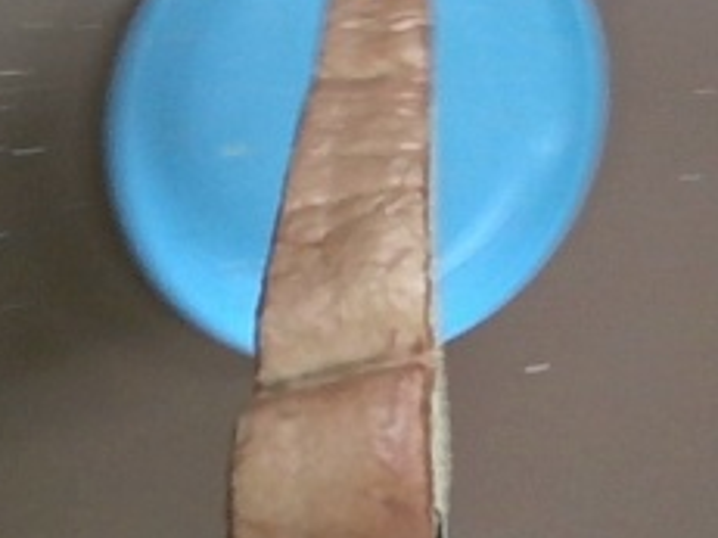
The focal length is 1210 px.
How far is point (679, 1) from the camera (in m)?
0.540
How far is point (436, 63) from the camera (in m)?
0.481
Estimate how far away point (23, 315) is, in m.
0.441
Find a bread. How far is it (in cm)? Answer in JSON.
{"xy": [340, 449], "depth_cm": 12.0}
